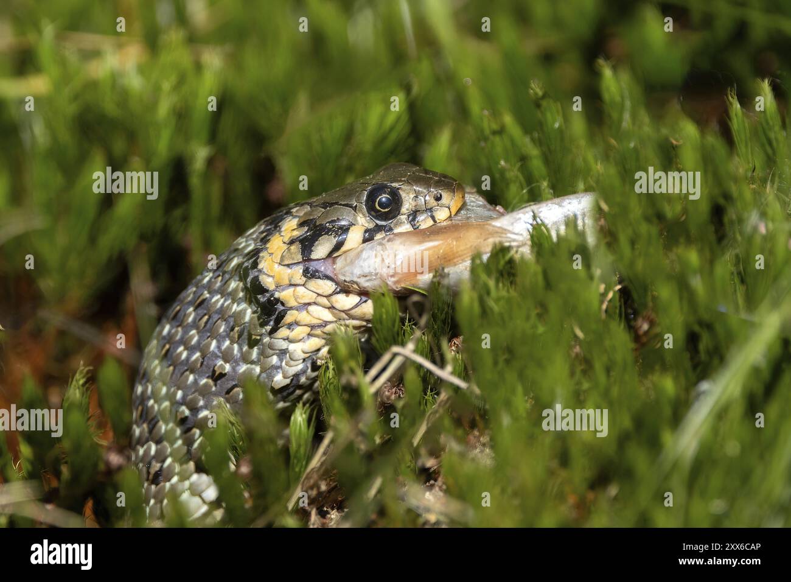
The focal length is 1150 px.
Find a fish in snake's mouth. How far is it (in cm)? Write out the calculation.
Pixel: (450, 244)
Opposite edges: (336, 279), (590, 201)
Apparent span = √((590 - 336)² + (279 - 201)²) = 266 px
Real span ≈ 4.3 cm
Depth = focal length × real span / apparent span = 1150 × 4.3 / 266 = 18.6 cm
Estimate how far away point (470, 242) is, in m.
0.18
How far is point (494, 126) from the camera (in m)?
0.22
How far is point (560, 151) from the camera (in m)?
0.21
